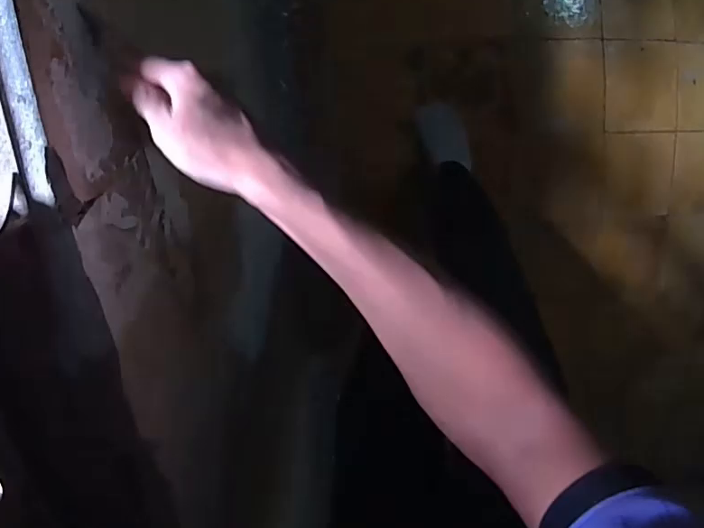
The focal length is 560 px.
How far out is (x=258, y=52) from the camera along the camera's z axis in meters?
1.065

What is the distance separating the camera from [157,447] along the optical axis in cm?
48.7

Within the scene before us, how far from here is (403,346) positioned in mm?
359

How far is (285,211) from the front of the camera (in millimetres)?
343

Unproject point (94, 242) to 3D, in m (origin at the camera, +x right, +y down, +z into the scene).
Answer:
(-0.198, -0.016, 0.397)

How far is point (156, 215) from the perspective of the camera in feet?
1.693

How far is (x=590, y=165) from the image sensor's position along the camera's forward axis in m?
1.174

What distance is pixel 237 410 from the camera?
0.792 metres

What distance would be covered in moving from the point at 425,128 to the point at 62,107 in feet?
2.809

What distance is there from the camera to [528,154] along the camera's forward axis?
1.157m

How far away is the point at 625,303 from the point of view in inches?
53.08

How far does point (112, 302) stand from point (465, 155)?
873 millimetres

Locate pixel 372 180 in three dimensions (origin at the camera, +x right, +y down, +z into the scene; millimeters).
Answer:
(45, -171, 1145)

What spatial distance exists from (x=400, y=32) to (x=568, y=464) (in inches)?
36.97

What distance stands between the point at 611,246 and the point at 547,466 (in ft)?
3.688

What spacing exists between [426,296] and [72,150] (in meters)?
0.267

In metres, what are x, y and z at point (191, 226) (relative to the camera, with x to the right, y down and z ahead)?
(-0.180, -0.042, 0.608)
